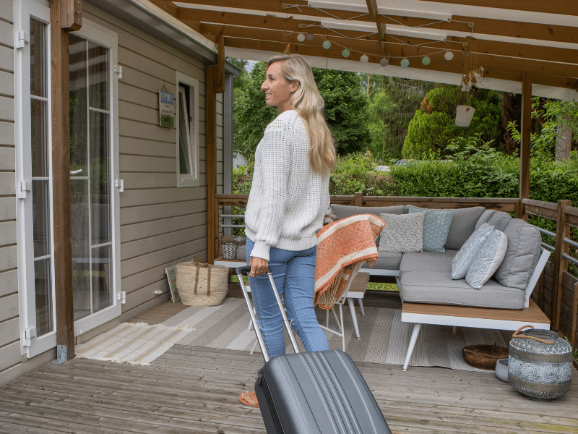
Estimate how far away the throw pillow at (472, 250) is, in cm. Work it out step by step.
Opposite edges: (486, 223), (452, 278)
True span ≈ 44.0 cm
Apparent span = √((486 - 452)² + (278 - 223)²) = 65 px
Focal length ≈ 620 px
Depth = focal length · true span / apparent span = 620 · 44.0 / 65 = 419.7 cm
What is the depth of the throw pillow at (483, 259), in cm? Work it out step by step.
Opposite edges: (504, 233), (471, 287)
True span ≈ 39.5 cm
Apparent span = √((504 - 471)² + (287 - 233)²) = 63 px
Depth = focal length · true span / apparent span = 620 · 39.5 / 63 = 388.7 cm
